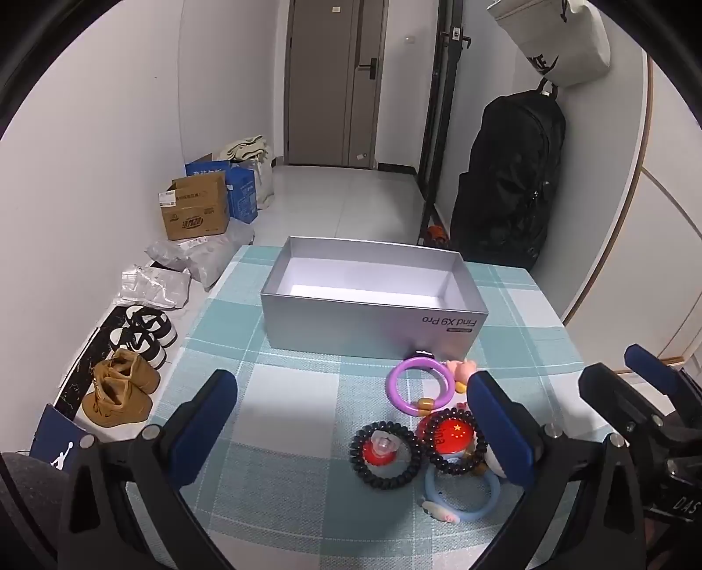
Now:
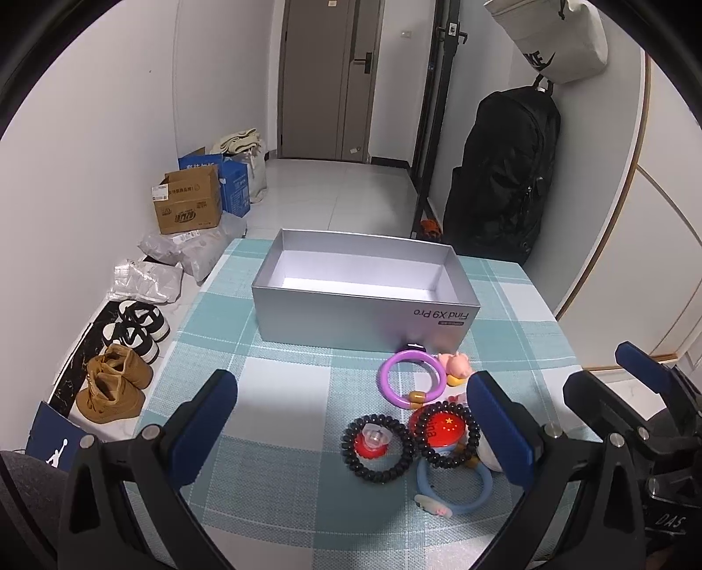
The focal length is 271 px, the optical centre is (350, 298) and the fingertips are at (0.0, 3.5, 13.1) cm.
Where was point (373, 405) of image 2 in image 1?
[381, 412]
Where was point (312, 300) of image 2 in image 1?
[320, 307]
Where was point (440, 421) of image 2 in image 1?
[448, 428]
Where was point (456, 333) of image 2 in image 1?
[465, 340]
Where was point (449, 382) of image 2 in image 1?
[457, 389]
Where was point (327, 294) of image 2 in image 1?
[336, 301]
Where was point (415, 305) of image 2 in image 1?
[423, 312]
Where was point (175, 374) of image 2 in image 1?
[183, 380]
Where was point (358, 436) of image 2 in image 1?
[366, 443]
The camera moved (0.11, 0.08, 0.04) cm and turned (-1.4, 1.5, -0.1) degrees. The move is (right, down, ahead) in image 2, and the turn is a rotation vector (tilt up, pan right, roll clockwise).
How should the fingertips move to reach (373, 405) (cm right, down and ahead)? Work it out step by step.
In image 1: (381, 412)
Lens distortion: small
With the camera's turn undone = (381, 412) rotated by (1.4, -1.5, 0.1) degrees = (373, 404)
Parallax in y = 404 - 405 = -1 px, too small to triangulate
Depth by eye: about 19.9 cm
Right of the camera: about 1.7 cm
Down from the camera: about 8.3 cm
From the fingertips = (right, down, depth) - fingertips = (1.7, 8.3, 19.9) - (0.0, 3.5, 13.1) = (1.7, 4.8, 6.8) cm
Between the fingers? no
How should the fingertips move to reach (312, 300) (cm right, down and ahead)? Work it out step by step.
In image 1: (320, 307)
Lens distortion: small
With the camera's turn undone = (320, 307) rotated by (1.4, -1.5, 0.1) degrees = (313, 300)
Parallax in x = 313 - 312 = 1 px, too small to triangulate
Depth by eye: about 20.2 cm
Right of the camera = (x - centre x) * depth / focal length = (312 - 350) * 20.2 / 271 = -2.8 cm
Down from the camera = (y - centre y) * depth / focal length = (300 - 298) * 20.2 / 271 = 0.1 cm
From the fingertips = (right, down, depth) - fingertips = (-2.8, 0.1, 20.2) - (0.0, 3.5, 13.1) = (-2.8, -3.4, 7.1) cm
Between the fingers? no
